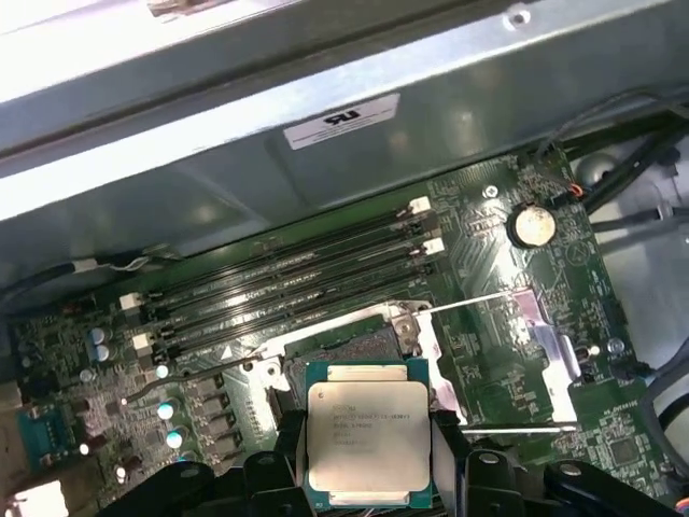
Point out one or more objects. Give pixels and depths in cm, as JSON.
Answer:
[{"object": "cpu", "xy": [366, 431], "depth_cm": 15.0}]

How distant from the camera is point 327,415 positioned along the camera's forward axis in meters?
0.152

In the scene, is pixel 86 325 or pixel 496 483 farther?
pixel 86 325

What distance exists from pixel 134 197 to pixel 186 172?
21 millimetres

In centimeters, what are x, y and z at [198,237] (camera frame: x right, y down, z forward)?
(-7.1, -1.3, 21.2)

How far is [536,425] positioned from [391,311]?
0.092 metres

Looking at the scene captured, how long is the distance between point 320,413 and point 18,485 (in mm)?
158

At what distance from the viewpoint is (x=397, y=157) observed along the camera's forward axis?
6.64 inches

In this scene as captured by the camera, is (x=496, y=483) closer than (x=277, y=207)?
Yes

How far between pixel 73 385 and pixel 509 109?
24.2 cm

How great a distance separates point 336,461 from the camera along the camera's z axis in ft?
0.492

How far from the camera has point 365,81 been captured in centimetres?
7.2

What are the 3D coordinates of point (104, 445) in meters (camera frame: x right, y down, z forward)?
(-0.123, 0.094, 0.219)

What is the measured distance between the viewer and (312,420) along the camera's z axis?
152 mm

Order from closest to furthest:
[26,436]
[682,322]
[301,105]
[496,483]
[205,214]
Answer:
[301,105]
[496,483]
[205,214]
[26,436]
[682,322]

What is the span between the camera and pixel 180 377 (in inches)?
8.62

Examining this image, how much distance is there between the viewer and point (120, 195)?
0.376 ft

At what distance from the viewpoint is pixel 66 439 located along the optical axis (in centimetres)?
21.8
